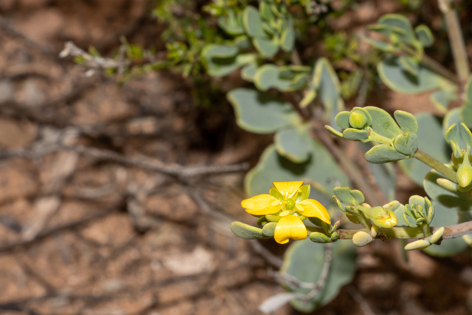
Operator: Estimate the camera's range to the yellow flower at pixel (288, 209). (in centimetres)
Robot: 20.9
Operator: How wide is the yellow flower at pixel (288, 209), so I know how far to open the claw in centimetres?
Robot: 2.6
